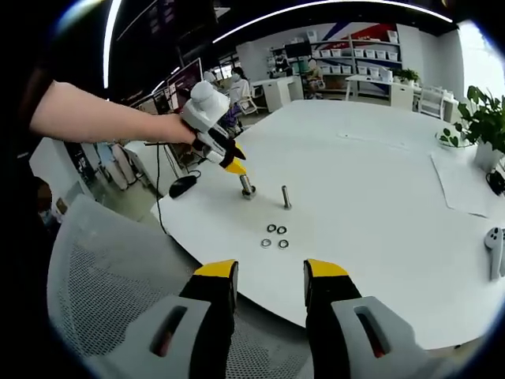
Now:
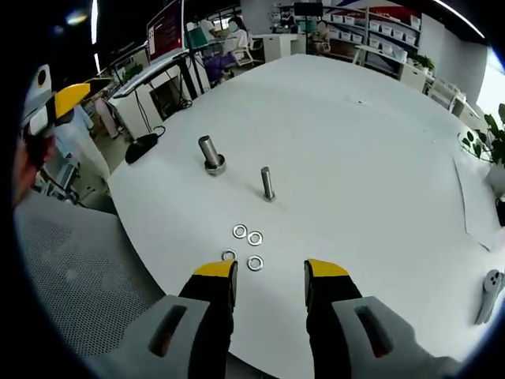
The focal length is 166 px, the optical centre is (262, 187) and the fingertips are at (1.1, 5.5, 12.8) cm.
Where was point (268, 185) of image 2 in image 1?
[287, 199]
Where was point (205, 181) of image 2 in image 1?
[240, 204]
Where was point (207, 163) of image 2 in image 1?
[244, 191]
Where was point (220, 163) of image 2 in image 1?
[252, 191]
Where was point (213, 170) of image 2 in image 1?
[248, 196]
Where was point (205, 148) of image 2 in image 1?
[243, 181]
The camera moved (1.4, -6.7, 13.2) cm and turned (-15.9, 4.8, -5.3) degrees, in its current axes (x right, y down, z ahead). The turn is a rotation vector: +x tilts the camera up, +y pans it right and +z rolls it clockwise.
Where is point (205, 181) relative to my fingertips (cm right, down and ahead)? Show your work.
In image 1: (240, 204)
Lens distortion: small
With the camera's turn undone = (240, 204) rotated by (15.9, -4.8, 5.3) degrees = (226, 155)
Disparity in y = 155 - 181 = -26 px
Pixels from centre = 155 - 187 = -32 px
Depth = (focal length * move down - pixels from centre * move ahead) / disparity = (166 * (-6.7) - (-32) * 13.2) / (-26) = (-1112.2 - (-422.4)) / (-26) = -689.8 / (-26) = 26.5 cm
Right of the camera ≈ -9.5 cm
Down from the camera ≈ -1.1 cm
Offset = (right, down, depth) - fingertips = (-9.5, -1.1, 26.5) - (1.1, 5.5, 12.8) = (-10.6, -6.6, 13.7) cm
Is that point where the fingertips would close? no
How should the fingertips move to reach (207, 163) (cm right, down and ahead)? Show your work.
In image 1: (244, 191)
Lens distortion: too large to triangulate
Depth by eye ≈ 25.6 cm
Right of the camera ≈ -9.0 cm
Down from the camera ≈ -3.9 cm
Offset = (right, down, depth) - fingertips = (-9.0, -3.9, 25.6) - (1.1, 5.5, 12.8) = (-10.1, -9.4, 12.8) cm
Is that point where the fingertips would close? no
